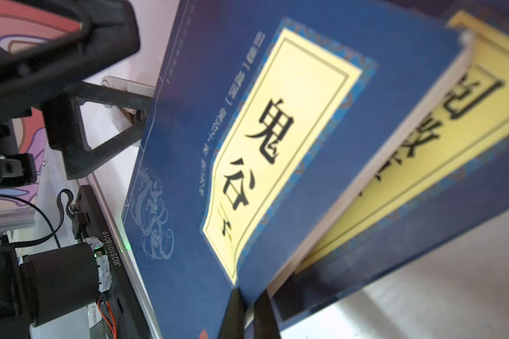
Could you tell me how long the yellow title label near (304, 83) is in the real world? Roughly is fine.

9 cm.

